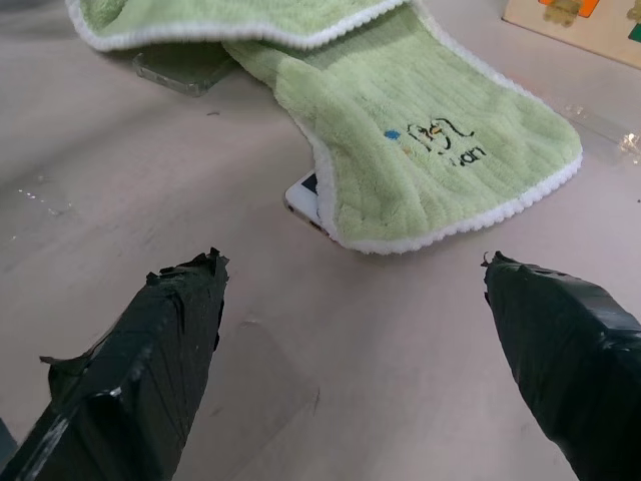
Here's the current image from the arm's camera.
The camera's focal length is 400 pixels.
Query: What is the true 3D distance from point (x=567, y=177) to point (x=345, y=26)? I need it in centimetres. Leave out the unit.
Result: 17.9
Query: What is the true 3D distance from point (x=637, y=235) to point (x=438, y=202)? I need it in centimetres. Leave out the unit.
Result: 9.8
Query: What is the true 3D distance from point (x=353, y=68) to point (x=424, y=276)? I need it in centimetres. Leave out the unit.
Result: 16.3
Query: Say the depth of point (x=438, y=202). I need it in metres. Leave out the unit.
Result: 0.192
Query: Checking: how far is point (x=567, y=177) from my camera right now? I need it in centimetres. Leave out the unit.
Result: 21.2
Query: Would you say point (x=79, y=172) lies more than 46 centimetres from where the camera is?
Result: No
